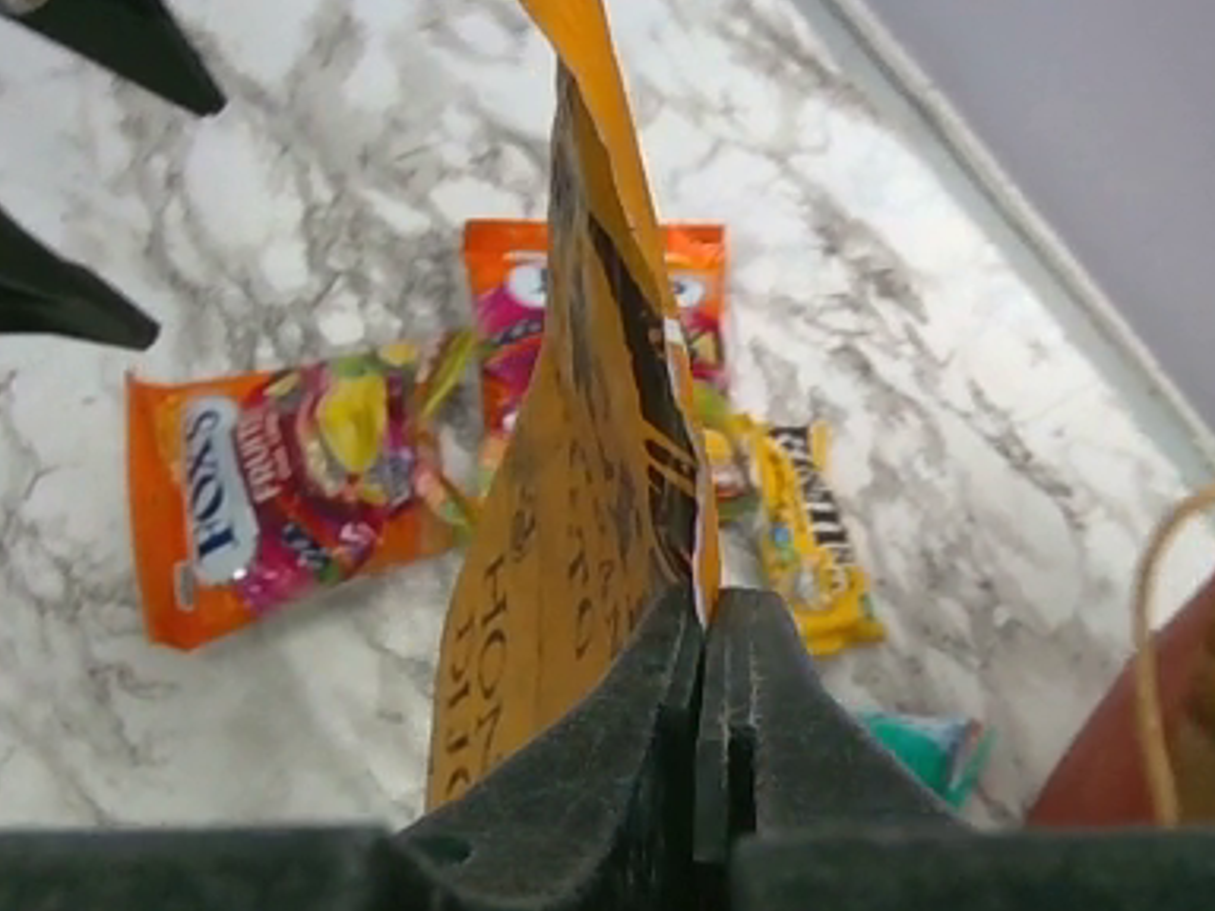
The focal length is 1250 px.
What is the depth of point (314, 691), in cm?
53.7
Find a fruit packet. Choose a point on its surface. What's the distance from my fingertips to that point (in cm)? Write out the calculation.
Where the fingertips would meet: pixel (717, 605), depth ≈ 14.9 cm
Fruit packet: pixel (295, 479), depth ≈ 52.6 cm
Forward = object depth − fingertip depth = 52.6 − 14.9 = 37.7 cm
Right of the fingertips ≈ -19.6 cm
Down from the fingertips ≈ -0.7 cm
Straight-line distance = √(forward² + right² + down²) = √(37.7² + (-19.6)² + (-0.7)²) = 42.5 cm
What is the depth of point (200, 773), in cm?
51.2
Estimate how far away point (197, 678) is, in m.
0.528
